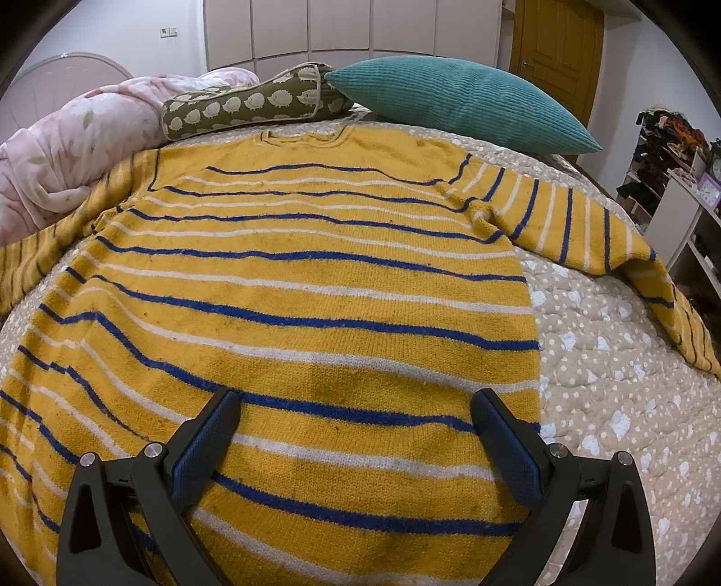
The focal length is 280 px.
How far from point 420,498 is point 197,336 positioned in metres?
0.116

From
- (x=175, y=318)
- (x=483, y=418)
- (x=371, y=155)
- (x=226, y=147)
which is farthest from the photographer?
(x=226, y=147)

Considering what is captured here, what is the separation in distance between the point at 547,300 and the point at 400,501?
13.6 centimetres

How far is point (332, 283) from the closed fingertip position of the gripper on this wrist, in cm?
5.1

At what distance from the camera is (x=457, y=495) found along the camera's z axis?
7.6 cm

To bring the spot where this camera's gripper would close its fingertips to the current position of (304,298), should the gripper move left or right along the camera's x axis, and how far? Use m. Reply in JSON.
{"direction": "left", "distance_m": 0.025}

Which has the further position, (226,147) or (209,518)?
(226,147)

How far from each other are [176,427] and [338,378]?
7.1 cm

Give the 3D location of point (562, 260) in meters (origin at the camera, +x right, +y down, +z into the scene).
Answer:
(0.148, -0.035, 0.155)

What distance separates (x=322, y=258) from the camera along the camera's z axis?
144 millimetres

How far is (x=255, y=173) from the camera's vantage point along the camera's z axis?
0.227 meters

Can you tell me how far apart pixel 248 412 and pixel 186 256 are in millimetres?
118

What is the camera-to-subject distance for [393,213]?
0.177m

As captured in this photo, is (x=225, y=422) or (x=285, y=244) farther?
(x=285, y=244)

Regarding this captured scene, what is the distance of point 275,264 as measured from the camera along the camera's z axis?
144 millimetres

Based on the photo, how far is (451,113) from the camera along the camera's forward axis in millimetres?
291

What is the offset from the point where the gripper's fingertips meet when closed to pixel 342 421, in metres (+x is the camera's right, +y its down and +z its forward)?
(-0.006, 0.003, -0.036)

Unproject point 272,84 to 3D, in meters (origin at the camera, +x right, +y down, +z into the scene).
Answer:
(-0.137, -0.374, 0.331)

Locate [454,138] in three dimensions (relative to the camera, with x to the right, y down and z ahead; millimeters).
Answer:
(123, -214, 281)

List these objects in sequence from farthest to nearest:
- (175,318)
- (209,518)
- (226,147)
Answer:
(226,147), (175,318), (209,518)

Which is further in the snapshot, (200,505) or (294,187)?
(294,187)

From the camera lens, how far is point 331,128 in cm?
34.7

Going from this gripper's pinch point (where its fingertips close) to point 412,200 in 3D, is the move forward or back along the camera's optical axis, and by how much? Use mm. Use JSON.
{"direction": "forward", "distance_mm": 60}

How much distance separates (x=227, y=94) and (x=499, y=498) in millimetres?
618

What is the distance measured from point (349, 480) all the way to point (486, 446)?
0.167 ft

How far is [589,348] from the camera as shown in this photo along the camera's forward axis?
0.373 feet

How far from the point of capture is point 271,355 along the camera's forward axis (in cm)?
10.8
